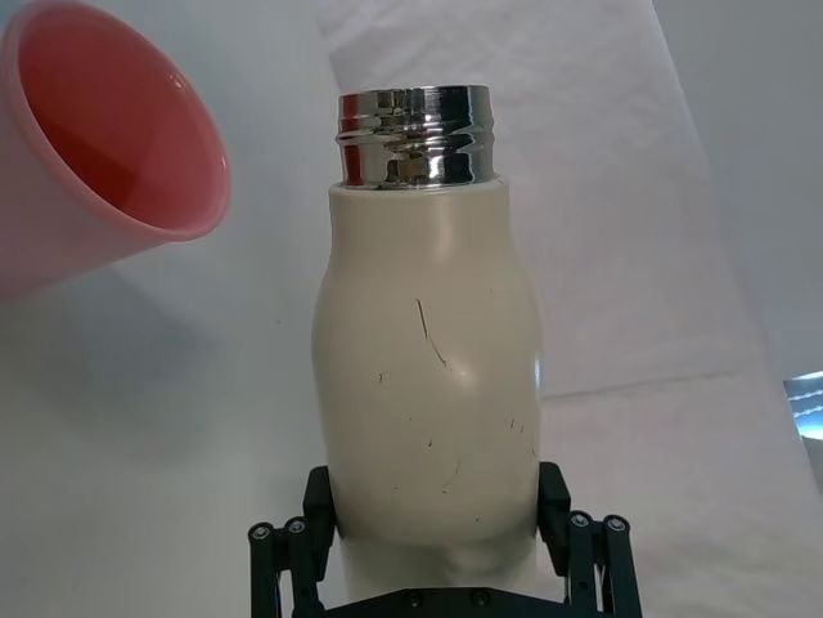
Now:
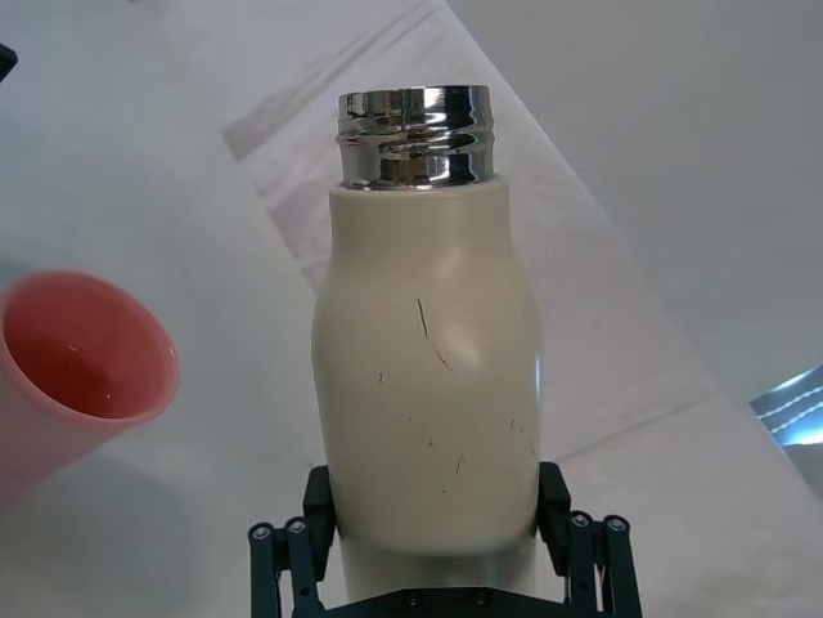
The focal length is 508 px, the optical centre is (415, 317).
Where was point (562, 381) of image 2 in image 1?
[599, 316]
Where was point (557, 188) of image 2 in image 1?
[659, 104]
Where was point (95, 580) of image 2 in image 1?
[95, 405]
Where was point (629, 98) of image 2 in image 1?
[760, 20]
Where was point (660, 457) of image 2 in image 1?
[675, 416]
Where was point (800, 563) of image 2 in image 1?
[777, 545]
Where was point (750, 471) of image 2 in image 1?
[762, 452]
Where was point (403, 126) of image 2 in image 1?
moved
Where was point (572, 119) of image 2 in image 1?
[686, 31]
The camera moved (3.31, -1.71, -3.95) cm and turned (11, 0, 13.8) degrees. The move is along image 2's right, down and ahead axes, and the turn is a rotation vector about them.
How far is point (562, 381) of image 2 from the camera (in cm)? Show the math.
In image 1: (599, 316)
Lens distortion: small
Corrected for the turn = (599, 316) rotated by (-11, 0, -13.8) degrees = (607, 369)
Disparity in x = 607 − 562 = 45 px
Pixels from centre = 607 − 415 = 192 px
Depth = (focal length × move right − pixels from centre × move ahead) / disparity = (508 × 3.31 − 192 × (-3.95)) / 45 = (1681.48 − (-758.4)) / 45 = 2439.88 / 45 = 54.2 cm
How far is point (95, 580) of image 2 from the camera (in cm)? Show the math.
In image 1: (95, 405)
Lens distortion: small
Corrected for the turn = (95, 405) rotated by (-11, 0, -13.8) degrees = (117, 591)
Disparity in x = 117 − 95 = 22 px
Pixels from centre = 117 − 415 = -298 px
Depth = (focal length × move right − pixels from centre × move ahead) / disparity = (508 × 3.31 − (-298) × (-3.95)) / 22 = (1681.48 − 1177.1) / 22 = 504.38 / 22 = 22.9 cm
